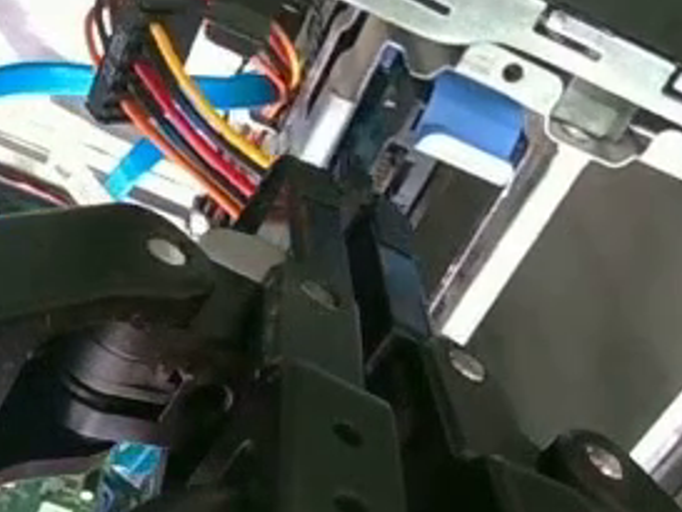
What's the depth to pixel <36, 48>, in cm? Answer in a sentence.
Looking through the camera, pixel <36, 48> is about 31.6 cm away.

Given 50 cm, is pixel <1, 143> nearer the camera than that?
Yep.

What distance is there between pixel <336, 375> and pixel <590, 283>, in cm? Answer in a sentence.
A string stretched from pixel <336, 375> to pixel <590, 283> would measure 18.2 cm.

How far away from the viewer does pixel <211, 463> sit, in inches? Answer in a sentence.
Looking through the camera, pixel <211, 463> is about 3.9 in away.

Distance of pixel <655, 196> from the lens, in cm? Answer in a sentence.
The estimated depth of pixel <655, 196> from the camera is 25.7 cm.

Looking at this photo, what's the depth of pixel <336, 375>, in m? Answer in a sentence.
The estimated depth of pixel <336, 375> from the camera is 0.106 m.

